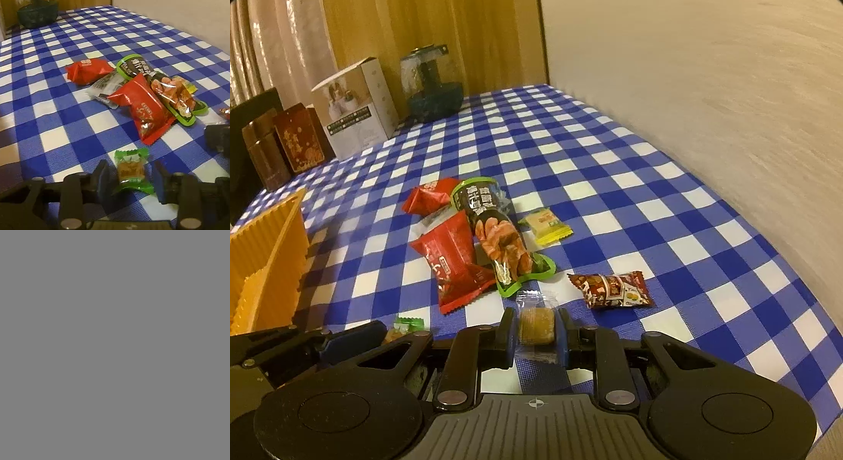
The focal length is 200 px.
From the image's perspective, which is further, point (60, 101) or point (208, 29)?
point (208, 29)

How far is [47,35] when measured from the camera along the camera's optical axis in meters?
0.455

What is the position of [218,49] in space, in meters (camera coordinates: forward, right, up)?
(0.367, 0.212, 0.137)

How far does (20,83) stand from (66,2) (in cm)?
46.7

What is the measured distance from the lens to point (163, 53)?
13.82 inches

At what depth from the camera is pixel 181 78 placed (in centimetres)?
26.0

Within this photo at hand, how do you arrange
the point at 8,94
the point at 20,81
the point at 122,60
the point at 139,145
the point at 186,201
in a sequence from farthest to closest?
the point at 20,81 → the point at 8,94 → the point at 122,60 → the point at 139,145 → the point at 186,201

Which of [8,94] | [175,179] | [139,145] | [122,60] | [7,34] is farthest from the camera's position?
[7,34]

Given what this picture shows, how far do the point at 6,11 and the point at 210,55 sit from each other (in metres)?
0.601

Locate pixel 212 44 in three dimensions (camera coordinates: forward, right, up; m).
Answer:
(0.387, 0.210, 0.154)

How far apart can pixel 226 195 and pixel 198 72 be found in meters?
0.262

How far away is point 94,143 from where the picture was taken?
198 millimetres

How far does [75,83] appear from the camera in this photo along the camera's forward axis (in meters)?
0.282

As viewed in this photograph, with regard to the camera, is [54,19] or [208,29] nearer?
[208,29]

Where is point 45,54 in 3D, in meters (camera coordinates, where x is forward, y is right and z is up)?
(0.367, -0.135, 0.117)

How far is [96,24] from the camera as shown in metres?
0.498

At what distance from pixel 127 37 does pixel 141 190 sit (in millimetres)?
347

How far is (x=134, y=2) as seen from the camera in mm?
577

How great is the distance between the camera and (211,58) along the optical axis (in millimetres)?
339

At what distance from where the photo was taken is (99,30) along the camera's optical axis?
45.7cm

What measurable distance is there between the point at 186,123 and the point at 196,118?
0.025 metres

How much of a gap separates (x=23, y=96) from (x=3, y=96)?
3.6 centimetres

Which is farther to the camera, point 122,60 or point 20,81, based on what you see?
point 20,81
